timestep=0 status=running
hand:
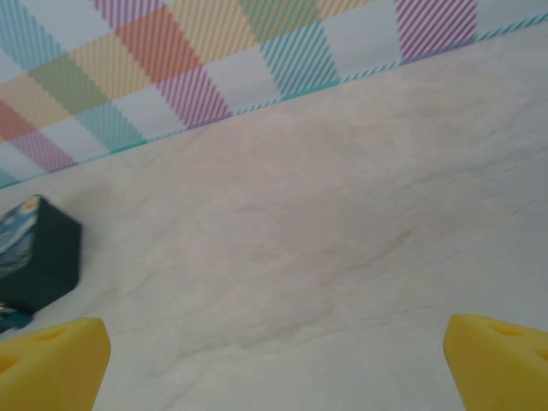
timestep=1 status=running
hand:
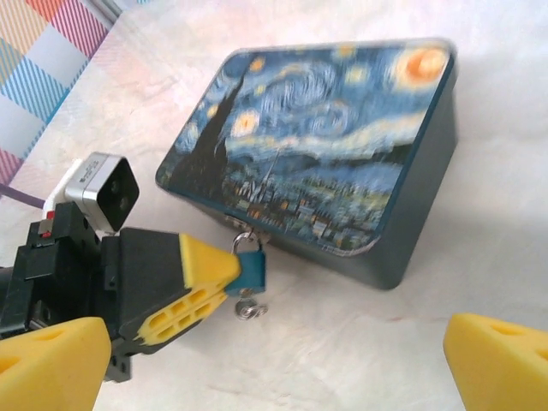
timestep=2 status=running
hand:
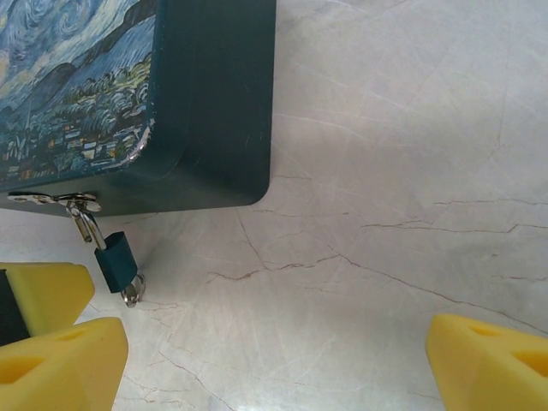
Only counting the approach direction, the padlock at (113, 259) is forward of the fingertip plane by 7 cm.
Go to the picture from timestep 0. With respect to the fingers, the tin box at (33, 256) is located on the left.
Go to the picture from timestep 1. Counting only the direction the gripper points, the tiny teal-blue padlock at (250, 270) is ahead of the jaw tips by 10 cm.
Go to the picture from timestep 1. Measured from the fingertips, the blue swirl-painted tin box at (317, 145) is 12 cm away.
